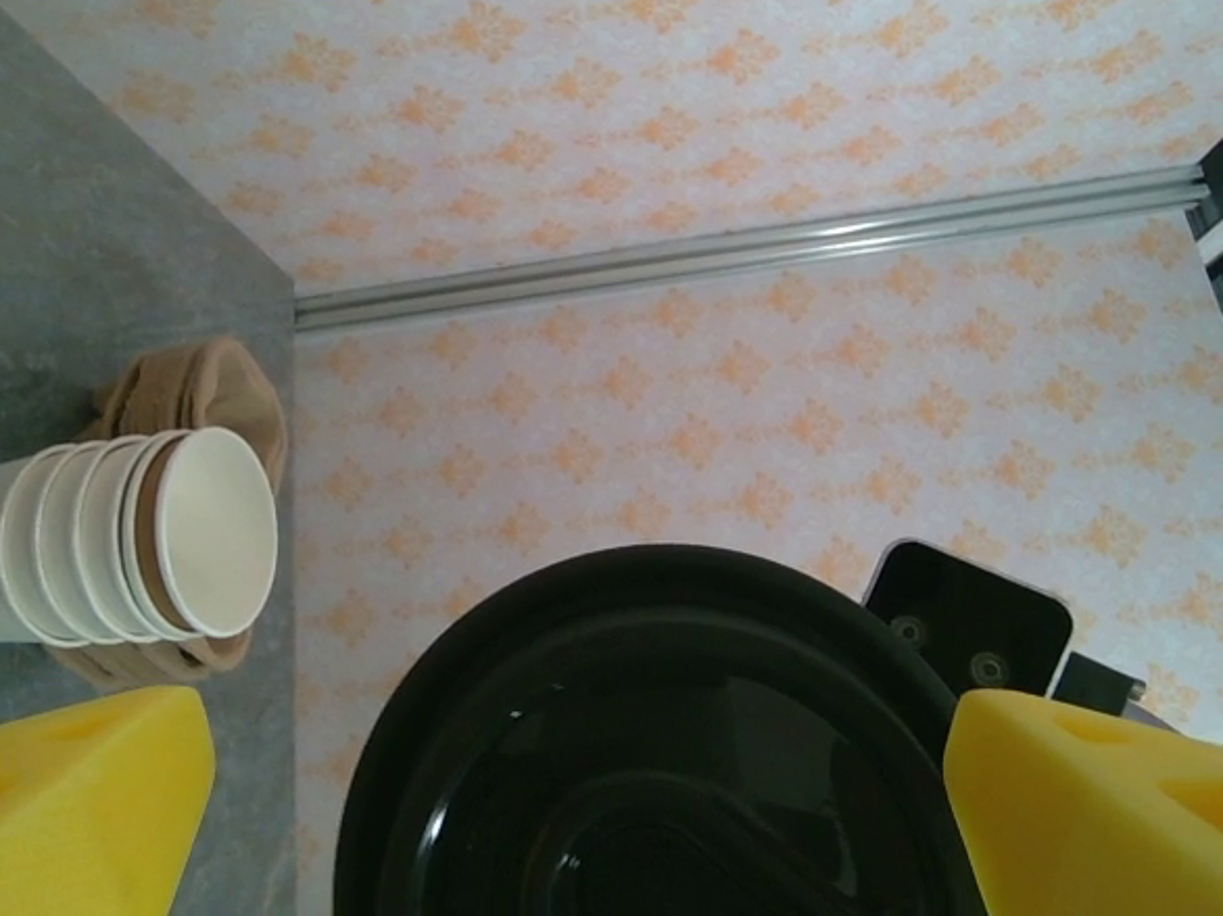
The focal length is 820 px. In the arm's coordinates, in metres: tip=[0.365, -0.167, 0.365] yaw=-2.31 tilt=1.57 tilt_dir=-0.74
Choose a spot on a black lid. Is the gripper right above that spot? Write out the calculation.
Black lid: at (660, 756)
Spot straight below the gripper: (565, 726)
Offset right in the picture ≈ 0.008 m
Offset up in the picture ≈ 0.000 m
Picture right, in the arm's axes = (cos(yaw), sin(yaw)) = (cos(-2.31), sin(-2.31)) = (-0.674, -0.739)
Picture up, in the arm's axes = (-sin(yaw), cos(yaw)) = (0.739, -0.674)
Move = offset right × picture right + offset up × picture up = 0.008 × (-0.674, -0.739) + 0.000 × (0.739, -0.674) = (-0.005, -0.006) m
Goal = tip + move = (0.365, -0.167) + (-0.005, -0.006) = (0.360, -0.173) m
Distance to move = √((-0.005)² + (-0.006)²) = 0.008 m
Lined up (within 0.02 m)? 0.008 < 0.02, so yes
